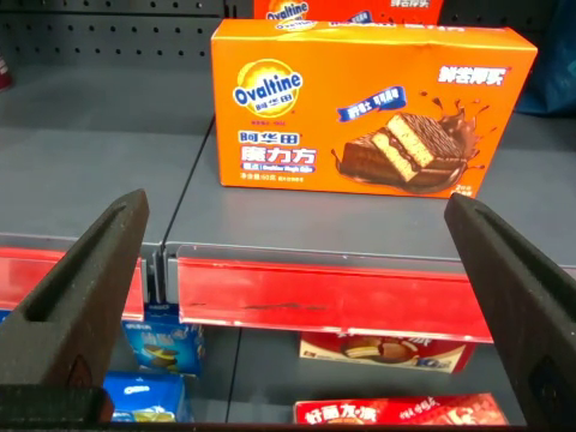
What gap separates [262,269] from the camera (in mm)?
236

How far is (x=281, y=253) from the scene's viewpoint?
237mm

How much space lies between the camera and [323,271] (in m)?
0.236

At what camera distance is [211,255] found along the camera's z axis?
9.39 inches

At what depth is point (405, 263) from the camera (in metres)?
0.236

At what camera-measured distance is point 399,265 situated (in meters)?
0.237
